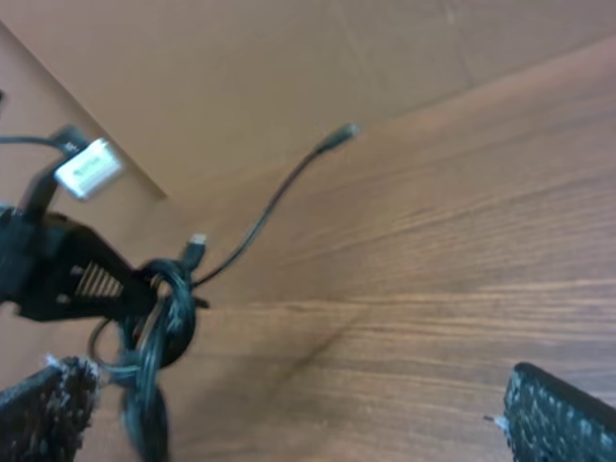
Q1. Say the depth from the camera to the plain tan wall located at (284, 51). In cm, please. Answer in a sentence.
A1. The range from the camera to the plain tan wall located at (284, 51) is 68.7 centimetres.

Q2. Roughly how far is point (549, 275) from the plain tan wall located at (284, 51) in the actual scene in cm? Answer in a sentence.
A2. Measured point to point, point (549, 275) and the plain tan wall located at (284, 51) are 53.7 centimetres apart.

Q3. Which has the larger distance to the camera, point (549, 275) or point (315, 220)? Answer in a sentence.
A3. Out of point (549, 275) and point (315, 220), the one further from the camera is point (315, 220).

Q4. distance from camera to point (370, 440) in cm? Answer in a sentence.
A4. The depth of point (370, 440) is 32.5 centimetres.

